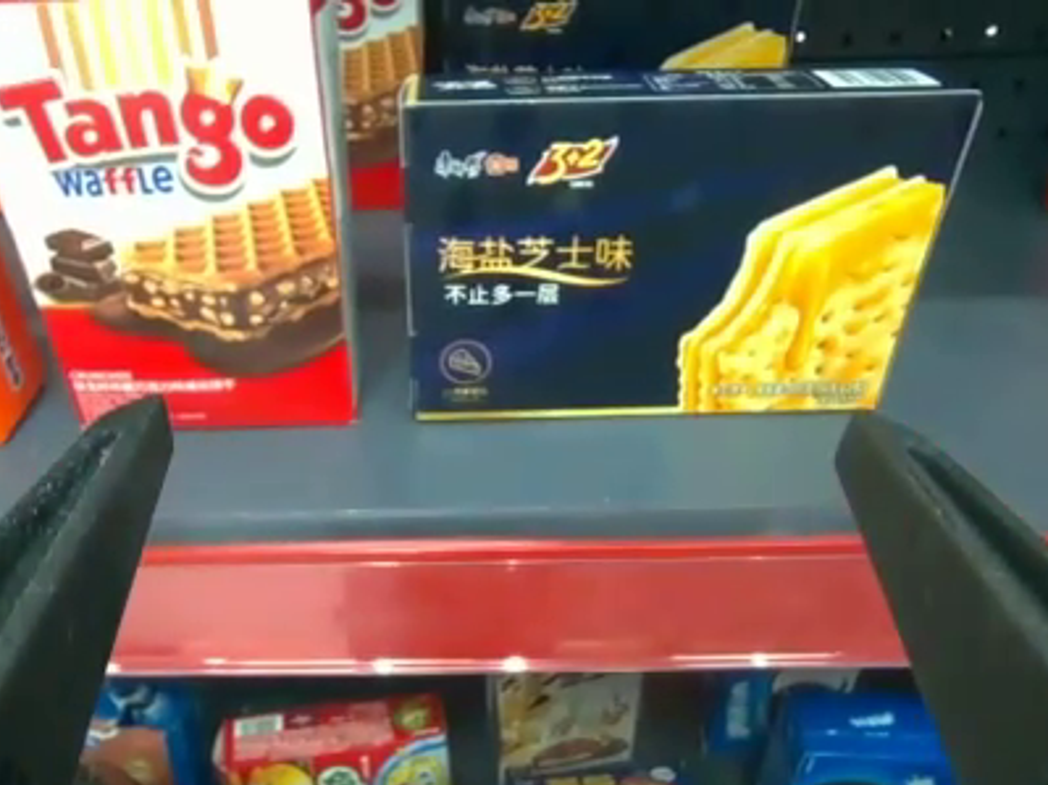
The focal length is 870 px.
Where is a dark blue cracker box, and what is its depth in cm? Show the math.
Location: (673, 221)
Edge pixels: (407, 248), (930, 238)
Span in the image = sqrt((930 - 407)^2 + (248 - 238)^2) = 523 px
Real span ≈ 15.8 cm
Depth = focal length * real span / span in the image = 870 * 15.8 / 523 = 26.3 cm
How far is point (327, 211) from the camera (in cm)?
25.1
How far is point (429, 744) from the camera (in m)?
0.574
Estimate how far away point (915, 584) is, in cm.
10.8
